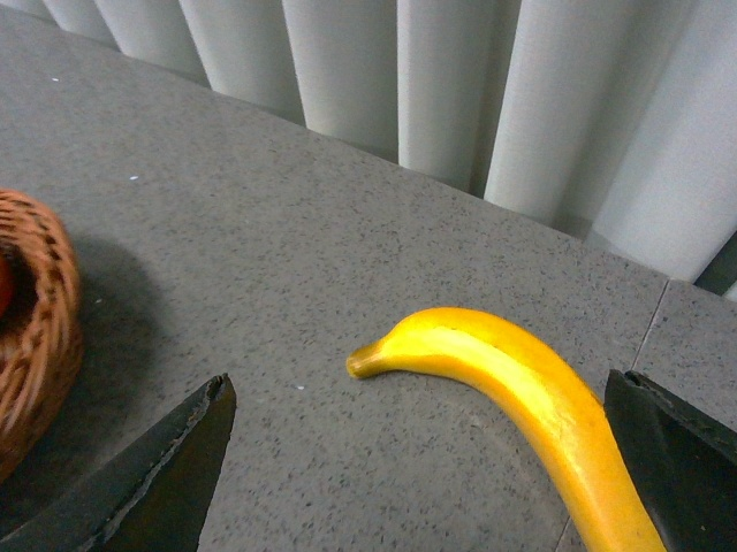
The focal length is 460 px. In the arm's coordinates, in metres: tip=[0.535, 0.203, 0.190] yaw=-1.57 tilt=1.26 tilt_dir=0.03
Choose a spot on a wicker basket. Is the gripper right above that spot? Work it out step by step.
Wicker basket: at (39, 324)
Spot straight below the gripper: (409, 547)
Offset right in the image ~ -0.177 m
Offset up in the image ~ 0.082 m
Image right, in the arm's axes = (cos(yaw), sin(yaw)) = (cos(-1.57), sin(-1.57)) = (0.001, -1.000)
Image up, in the arm's axes = (-sin(yaw), cos(yaw)) = (1.000, 0.001)
Move = offset right * image right + offset up * image up = -0.177 * (0.001, -1.000) + 0.082 * (1.000, 0.001) = (0.082, 0.177) m
Goal = tip + move = (0.535, 0.203) + (0.082, 0.177) = (0.617, 0.380) m
Length of the move = sqrt(0.082**2 + 0.177**2) = 0.195 m
Lined up (within 0.02 m)? 0.195 >= 0.02, so no
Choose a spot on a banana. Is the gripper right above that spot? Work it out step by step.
Banana: at (475, 347)
Spot straight below the gripper: (409, 547)
Offset right in the image ~ 0.038 m
Offset up in the image ~ 0.082 m
Image right, in the arm's axes = (cos(yaw), sin(yaw)) = (cos(-1.57), sin(-1.57)) = (0.001, -1.000)
Image up, in the arm's axes = (-sin(yaw), cos(yaw)) = (1.000, 0.001)
Move = offset right * image right + offset up * image up = 0.038 * (0.001, -1.000) + 0.082 * (1.000, 0.001) = (0.082, -0.038) m
Goal = tip + move = (0.535, 0.203) + (0.082, -0.038) = (0.617, 0.165) m
Length of the move = sqrt(0.082**2 + (-0.038)**2) = 0.090 m
Lined up (within 0.02 m)? 0.090 >= 0.02, so no
